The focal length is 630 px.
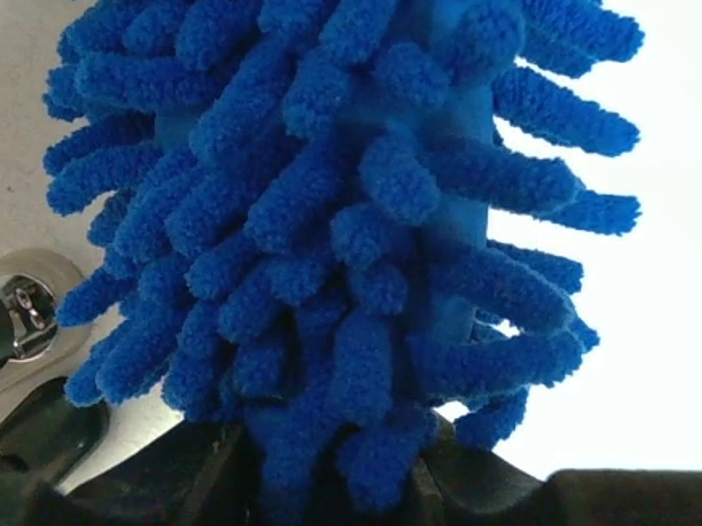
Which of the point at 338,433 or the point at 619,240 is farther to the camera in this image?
the point at 619,240

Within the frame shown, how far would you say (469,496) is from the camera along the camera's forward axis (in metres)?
0.075

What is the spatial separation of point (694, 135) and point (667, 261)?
38 mm

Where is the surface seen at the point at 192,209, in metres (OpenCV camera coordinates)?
(-0.022, -0.007, 0.089)

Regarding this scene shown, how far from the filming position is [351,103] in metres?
0.087

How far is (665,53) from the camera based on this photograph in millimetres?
189

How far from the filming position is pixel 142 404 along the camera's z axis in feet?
0.659

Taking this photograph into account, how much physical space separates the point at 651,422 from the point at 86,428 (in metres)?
0.180

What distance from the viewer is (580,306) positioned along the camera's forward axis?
0.198m

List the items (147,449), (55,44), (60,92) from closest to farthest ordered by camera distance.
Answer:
1. (147,449)
2. (60,92)
3. (55,44)

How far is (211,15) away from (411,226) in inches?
1.61

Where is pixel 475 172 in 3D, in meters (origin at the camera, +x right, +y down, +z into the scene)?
(0.017, -0.012, 0.087)

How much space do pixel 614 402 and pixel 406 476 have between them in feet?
0.450

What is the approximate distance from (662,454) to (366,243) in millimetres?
168

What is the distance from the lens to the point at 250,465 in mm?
97

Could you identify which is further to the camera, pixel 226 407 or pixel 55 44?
pixel 55 44

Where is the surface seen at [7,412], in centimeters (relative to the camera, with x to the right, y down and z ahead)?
(-11.3, 4.9, 20.0)

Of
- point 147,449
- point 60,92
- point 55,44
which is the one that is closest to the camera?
point 147,449

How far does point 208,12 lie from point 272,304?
0.042 meters

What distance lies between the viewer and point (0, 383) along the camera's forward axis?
0.194 meters

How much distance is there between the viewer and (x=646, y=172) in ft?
0.634

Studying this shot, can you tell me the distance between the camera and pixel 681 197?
0.194m

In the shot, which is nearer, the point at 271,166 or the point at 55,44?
the point at 271,166
